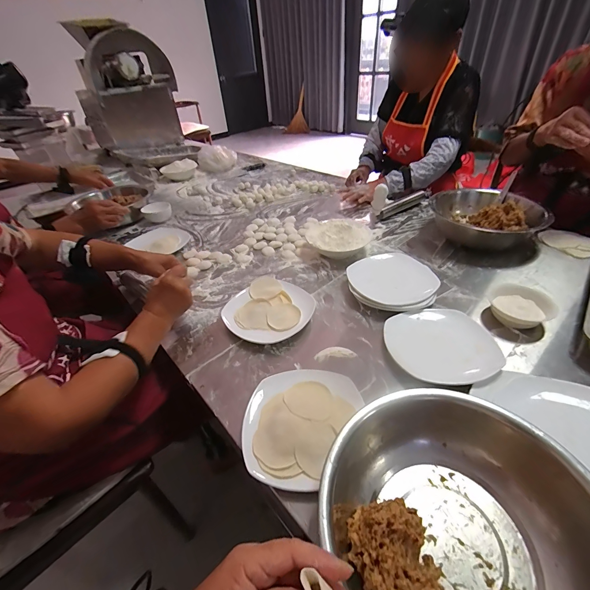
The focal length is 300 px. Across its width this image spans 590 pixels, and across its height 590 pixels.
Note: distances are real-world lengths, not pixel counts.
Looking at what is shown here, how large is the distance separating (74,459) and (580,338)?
2.962 feet

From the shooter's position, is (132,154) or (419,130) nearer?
(419,130)

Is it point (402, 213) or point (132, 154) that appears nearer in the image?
point (402, 213)

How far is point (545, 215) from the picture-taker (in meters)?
0.724

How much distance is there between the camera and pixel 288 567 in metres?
0.222

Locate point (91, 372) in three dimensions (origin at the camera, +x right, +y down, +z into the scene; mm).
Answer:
(-302, 114, 449)

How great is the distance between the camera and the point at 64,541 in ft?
1.707

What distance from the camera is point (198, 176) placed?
4.713ft

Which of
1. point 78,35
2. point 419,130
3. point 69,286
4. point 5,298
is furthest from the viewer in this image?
point 78,35

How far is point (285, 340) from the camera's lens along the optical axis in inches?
23.17

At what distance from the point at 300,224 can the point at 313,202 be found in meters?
0.189

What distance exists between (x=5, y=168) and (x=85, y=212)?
54.3cm

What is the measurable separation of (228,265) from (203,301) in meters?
0.150

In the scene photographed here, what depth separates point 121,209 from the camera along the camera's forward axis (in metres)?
0.819

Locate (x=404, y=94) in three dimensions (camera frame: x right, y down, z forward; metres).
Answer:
(0.393, -0.718, 1.083)

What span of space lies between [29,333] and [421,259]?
31.59 inches

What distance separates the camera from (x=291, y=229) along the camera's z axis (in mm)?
943

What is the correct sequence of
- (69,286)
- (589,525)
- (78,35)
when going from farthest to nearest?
(78,35), (69,286), (589,525)

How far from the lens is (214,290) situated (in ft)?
2.404

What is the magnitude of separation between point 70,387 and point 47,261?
15.64 inches

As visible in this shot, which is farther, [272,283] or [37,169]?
[37,169]

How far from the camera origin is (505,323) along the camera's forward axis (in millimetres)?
578

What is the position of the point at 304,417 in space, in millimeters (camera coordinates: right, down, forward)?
(14, 179, 443)
